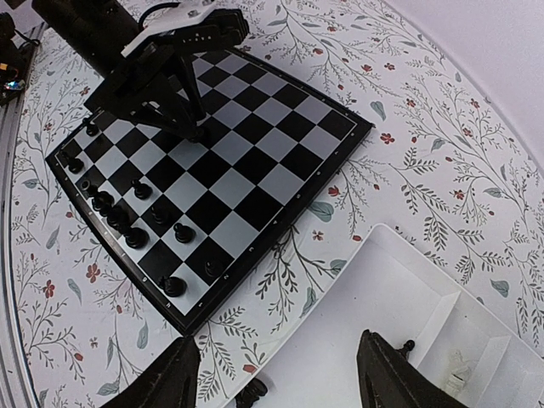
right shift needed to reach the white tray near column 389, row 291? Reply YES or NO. YES.
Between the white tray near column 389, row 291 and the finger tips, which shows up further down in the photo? The finger tips.
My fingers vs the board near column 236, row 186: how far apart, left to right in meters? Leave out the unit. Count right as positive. -0.034
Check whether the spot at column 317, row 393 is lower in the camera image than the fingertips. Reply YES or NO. YES.
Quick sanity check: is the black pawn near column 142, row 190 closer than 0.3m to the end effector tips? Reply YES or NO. YES.
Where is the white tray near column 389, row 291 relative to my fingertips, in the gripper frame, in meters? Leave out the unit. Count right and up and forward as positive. 0.106, -0.089, 0.122
